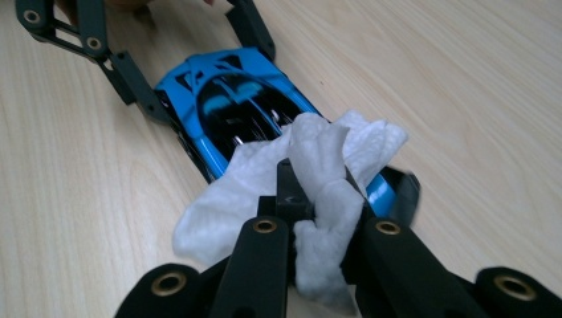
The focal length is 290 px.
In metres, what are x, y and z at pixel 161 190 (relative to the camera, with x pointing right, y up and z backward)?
(-0.060, -0.016, -0.145)

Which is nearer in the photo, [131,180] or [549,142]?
[131,180]

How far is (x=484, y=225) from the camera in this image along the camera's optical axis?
0.143 meters

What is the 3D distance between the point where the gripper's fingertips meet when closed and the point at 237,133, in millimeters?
44

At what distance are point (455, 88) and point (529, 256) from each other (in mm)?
110

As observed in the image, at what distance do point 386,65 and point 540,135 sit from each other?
103mm

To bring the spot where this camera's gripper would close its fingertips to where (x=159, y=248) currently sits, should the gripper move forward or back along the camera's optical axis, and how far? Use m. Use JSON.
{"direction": "forward", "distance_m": 0.018}

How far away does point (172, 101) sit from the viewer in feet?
0.482

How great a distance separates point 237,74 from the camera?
0.157 m

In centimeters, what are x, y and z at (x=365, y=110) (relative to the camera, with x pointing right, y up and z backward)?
(5.2, 3.0, -17.9)

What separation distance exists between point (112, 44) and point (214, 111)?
4.58 inches

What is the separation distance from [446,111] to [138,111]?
0.621 feet

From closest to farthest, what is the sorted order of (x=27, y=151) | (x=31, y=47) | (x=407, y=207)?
(x=407, y=207), (x=27, y=151), (x=31, y=47)

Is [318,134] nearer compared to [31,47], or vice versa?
[318,134]

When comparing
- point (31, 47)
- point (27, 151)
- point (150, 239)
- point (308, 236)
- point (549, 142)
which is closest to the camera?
point (308, 236)

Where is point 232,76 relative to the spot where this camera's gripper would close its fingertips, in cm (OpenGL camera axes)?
(-3.5, 5.1, -4.4)

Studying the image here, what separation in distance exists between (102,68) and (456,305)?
0.161 m

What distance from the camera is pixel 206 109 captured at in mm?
144

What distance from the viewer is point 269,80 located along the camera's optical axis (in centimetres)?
15.7

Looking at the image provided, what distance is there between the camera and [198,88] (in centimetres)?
15.1

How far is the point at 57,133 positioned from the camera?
15.9cm

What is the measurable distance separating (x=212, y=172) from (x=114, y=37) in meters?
0.152

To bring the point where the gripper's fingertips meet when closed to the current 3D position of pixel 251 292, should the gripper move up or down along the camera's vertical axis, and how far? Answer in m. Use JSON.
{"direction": "down", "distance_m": 0.016}

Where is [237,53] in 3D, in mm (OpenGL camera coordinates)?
(-25, 62, -170)

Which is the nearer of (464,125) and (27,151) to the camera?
(27,151)

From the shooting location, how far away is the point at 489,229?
0.142 meters

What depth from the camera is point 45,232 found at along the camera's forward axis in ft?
0.431
